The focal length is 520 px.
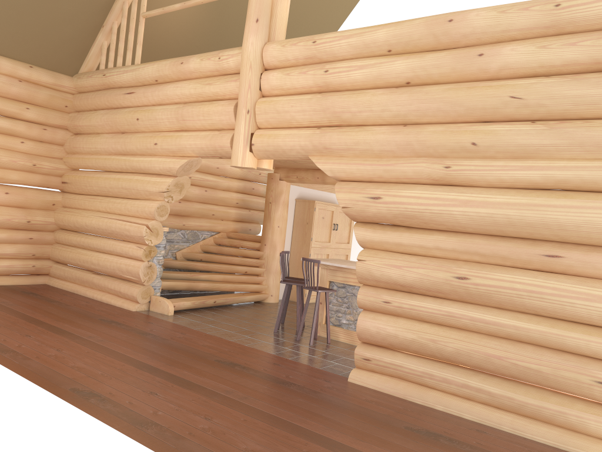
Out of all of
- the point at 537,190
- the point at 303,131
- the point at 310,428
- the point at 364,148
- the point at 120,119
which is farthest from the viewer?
the point at 120,119

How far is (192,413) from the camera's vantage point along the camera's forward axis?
4.83 meters

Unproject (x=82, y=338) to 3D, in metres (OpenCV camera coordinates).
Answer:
(-2.95, 1.51, 7.02)

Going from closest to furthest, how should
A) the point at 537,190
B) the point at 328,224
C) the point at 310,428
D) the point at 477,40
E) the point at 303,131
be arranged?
the point at 310,428, the point at 537,190, the point at 477,40, the point at 303,131, the point at 328,224

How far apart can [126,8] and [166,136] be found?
3.27 meters

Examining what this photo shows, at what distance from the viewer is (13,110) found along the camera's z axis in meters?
10.1

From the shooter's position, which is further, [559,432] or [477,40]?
[477,40]

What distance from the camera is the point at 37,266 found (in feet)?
35.4

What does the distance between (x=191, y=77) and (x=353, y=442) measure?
6.59 m

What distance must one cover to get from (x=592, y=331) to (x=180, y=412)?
396 cm

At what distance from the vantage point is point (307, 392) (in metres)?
5.77

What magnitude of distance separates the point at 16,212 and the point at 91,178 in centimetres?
163

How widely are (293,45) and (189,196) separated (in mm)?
5016

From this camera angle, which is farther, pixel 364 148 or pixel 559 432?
pixel 364 148

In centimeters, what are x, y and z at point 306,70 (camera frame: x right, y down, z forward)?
(8, -216, 726)

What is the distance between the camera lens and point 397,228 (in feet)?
20.9

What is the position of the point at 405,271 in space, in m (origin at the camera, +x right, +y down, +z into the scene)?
(1.22, 0.52, 6.07)

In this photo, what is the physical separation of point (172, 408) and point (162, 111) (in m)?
5.67

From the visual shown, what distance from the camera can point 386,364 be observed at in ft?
20.2

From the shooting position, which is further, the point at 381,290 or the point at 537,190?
the point at 381,290

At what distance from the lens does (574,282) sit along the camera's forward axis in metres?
5.06

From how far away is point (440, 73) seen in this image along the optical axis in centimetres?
610

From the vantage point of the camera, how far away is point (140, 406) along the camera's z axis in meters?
4.86
